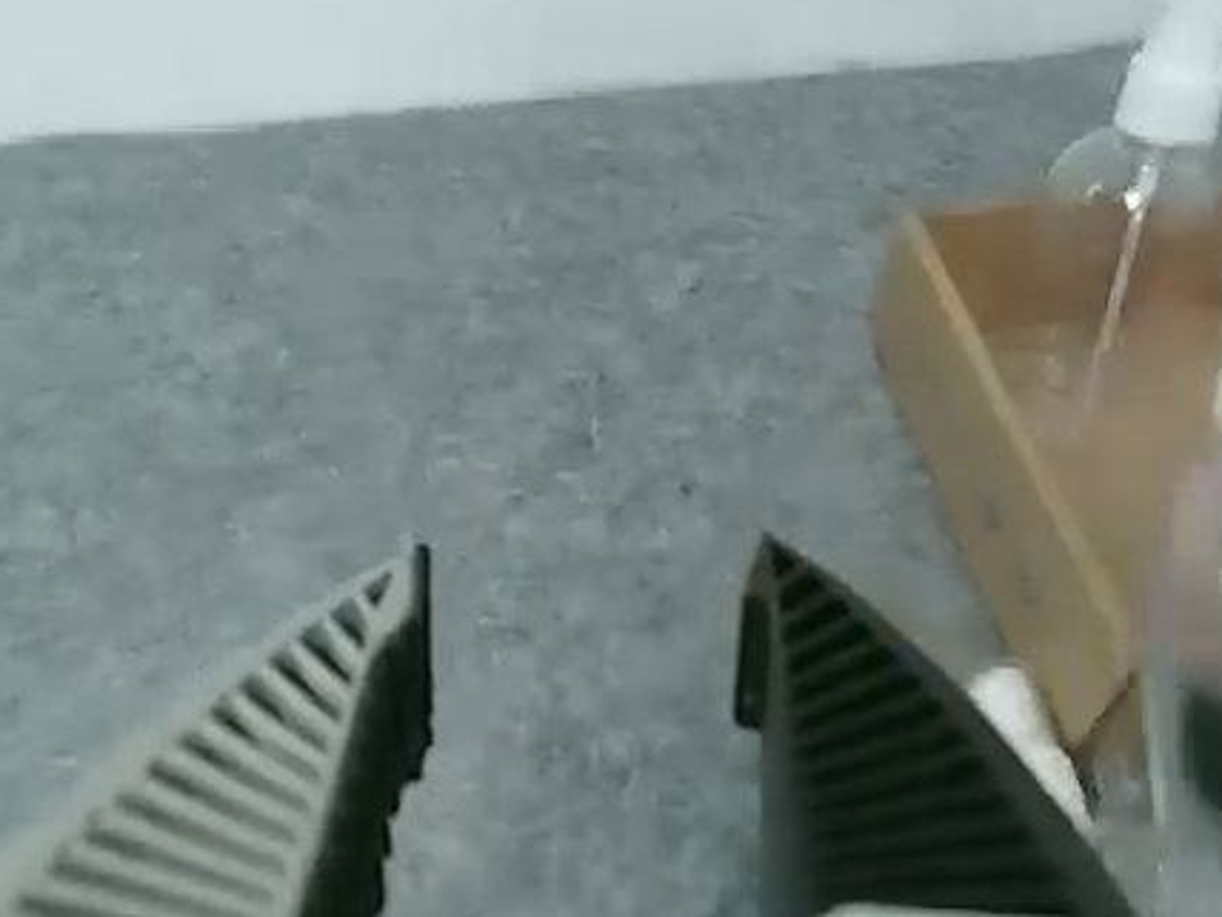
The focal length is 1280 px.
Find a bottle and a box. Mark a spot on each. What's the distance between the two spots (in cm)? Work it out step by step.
Bottle: at (1129, 189), depth ~ 32.3 cm
Box: at (1046, 552), depth ~ 30.5 cm
Gap across the image ~ 9.2 cm
Depth gap = 32.3 - 30.5 = 1.8 cm
Total distance = sqrt(gap across the image**2 + depth gap**2) = sqrt(9.2**2 + 1.8**2) = 9.4 cm
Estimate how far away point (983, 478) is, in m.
0.336
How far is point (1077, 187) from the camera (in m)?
0.331
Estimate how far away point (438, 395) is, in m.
0.398
